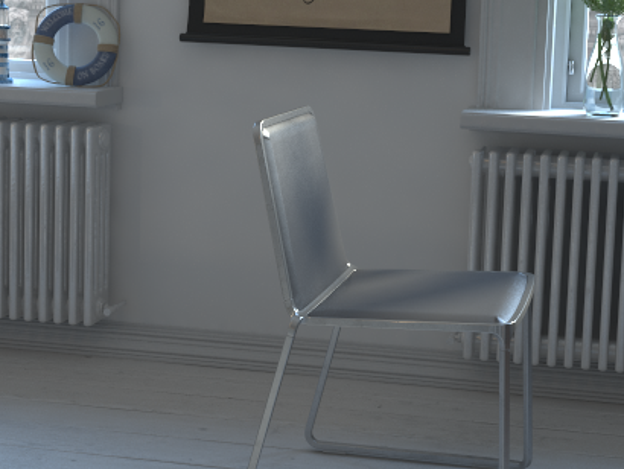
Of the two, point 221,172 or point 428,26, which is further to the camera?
point 221,172

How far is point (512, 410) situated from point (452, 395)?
7.3 inches

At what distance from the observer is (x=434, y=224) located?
361 cm

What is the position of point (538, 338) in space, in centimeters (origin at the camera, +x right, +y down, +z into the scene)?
(58, 27, 344)

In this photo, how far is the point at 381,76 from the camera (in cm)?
357

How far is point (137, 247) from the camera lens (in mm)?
3826

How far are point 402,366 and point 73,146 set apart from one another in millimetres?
1060

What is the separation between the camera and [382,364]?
12.1 ft

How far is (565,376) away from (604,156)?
59 cm

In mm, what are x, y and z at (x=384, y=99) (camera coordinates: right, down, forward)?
(193, -359, 3581)

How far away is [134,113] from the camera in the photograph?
3761mm

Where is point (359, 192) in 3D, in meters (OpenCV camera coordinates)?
(0.13, -0.11, 3.64)

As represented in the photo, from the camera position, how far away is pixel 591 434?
10.7ft

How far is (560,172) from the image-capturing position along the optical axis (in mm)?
3353

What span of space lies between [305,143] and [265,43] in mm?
873

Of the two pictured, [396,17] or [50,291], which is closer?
[396,17]

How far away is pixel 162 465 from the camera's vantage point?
9.91ft

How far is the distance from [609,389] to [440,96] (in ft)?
2.91

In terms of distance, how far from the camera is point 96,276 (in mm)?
3756

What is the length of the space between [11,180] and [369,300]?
144cm

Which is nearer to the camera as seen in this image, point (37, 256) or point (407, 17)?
point (407, 17)
